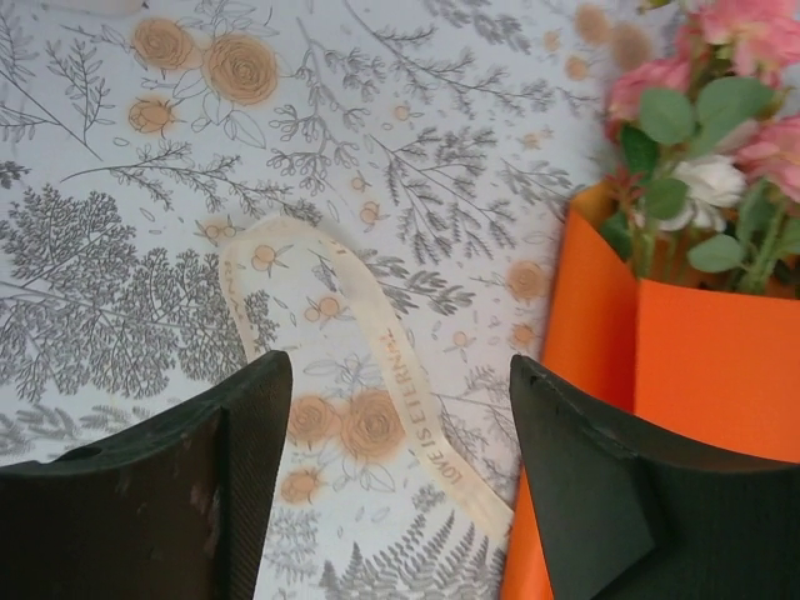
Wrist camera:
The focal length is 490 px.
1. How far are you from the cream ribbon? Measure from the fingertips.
about 207 mm
